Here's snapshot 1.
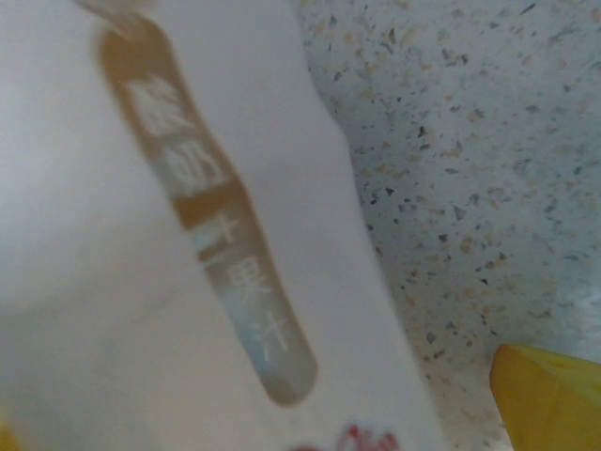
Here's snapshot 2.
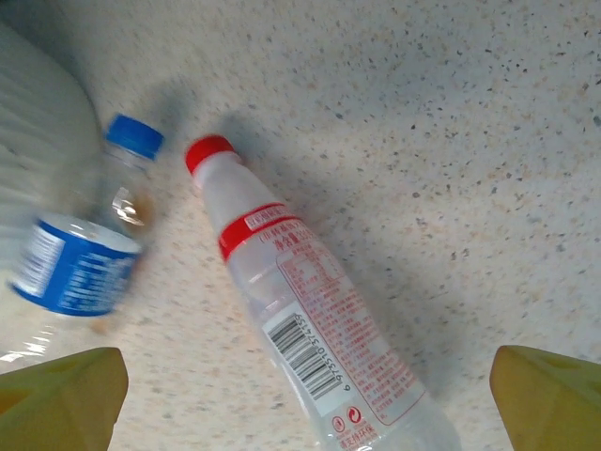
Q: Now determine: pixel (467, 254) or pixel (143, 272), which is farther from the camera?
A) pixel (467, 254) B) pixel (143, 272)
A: B
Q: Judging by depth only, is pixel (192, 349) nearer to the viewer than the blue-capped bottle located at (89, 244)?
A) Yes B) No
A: B
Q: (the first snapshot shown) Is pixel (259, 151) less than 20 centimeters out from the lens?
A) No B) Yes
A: B
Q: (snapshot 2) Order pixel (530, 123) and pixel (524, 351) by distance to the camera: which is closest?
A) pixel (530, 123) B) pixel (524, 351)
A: B
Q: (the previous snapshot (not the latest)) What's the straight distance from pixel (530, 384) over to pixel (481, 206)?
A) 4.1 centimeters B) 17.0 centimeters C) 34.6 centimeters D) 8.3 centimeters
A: A
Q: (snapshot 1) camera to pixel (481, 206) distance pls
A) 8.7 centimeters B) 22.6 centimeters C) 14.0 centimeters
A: A
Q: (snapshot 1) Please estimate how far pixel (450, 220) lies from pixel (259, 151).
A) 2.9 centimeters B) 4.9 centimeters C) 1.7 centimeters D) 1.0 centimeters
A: B
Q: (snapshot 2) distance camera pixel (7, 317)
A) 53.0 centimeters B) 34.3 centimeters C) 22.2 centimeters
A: C
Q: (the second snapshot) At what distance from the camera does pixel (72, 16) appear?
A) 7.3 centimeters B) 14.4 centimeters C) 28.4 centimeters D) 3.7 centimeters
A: C
